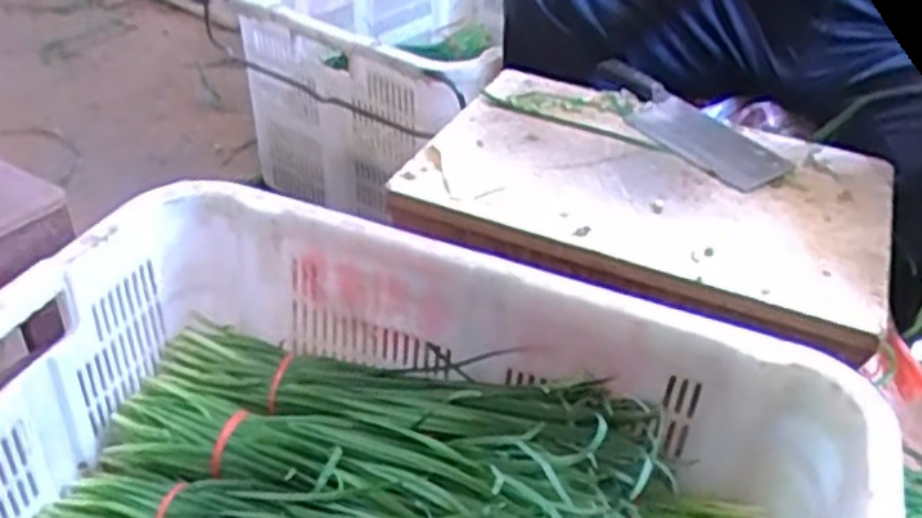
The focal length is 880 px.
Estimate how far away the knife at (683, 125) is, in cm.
101.1
